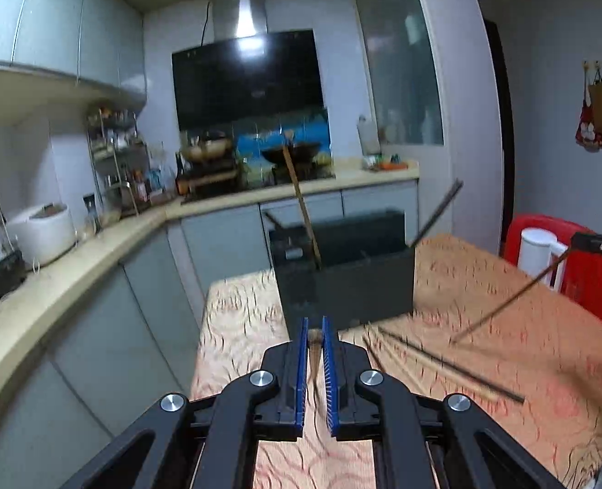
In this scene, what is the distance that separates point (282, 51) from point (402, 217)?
145.6 centimetres

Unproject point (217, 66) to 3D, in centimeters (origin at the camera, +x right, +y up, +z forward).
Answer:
(-48.9, 102.9, 134.7)

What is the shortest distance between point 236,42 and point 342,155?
983mm

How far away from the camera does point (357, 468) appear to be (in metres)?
0.210

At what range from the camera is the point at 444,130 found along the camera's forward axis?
0.946 meters

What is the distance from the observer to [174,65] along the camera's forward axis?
130.3cm

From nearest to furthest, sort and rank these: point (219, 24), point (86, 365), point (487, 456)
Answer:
1. point (487, 456)
2. point (86, 365)
3. point (219, 24)

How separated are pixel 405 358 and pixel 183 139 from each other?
5.619 feet

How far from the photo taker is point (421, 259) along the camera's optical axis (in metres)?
0.611

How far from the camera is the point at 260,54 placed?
1.355 meters

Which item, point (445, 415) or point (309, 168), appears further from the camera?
point (309, 168)

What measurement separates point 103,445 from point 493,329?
0.847m

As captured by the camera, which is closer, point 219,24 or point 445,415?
point 445,415

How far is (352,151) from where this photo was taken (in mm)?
1736

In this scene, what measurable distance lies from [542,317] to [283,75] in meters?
1.621

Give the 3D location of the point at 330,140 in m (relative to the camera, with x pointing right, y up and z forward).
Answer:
(0.182, 0.659, 1.695)

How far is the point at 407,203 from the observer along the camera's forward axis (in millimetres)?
1288

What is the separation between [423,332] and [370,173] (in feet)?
3.402

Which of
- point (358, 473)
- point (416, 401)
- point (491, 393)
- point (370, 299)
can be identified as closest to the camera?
point (416, 401)

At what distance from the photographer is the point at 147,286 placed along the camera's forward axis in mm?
919

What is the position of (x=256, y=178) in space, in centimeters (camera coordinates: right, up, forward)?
(-24.5, 36.3, 152.1)

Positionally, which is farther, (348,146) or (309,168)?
(348,146)

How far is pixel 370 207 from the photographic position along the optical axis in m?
1.277
